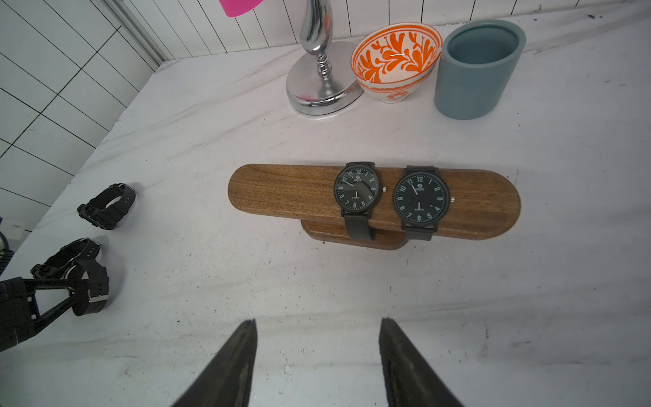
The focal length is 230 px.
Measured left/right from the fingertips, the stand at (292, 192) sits 0.025 metres left.
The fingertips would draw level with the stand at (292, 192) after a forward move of 0.140 metres.
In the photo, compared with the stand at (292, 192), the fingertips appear lower.
